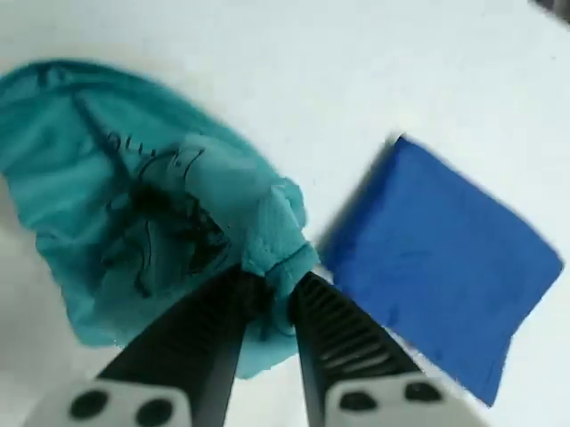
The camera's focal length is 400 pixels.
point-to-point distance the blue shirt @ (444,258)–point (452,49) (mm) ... 183
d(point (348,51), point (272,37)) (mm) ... 64
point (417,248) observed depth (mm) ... 306
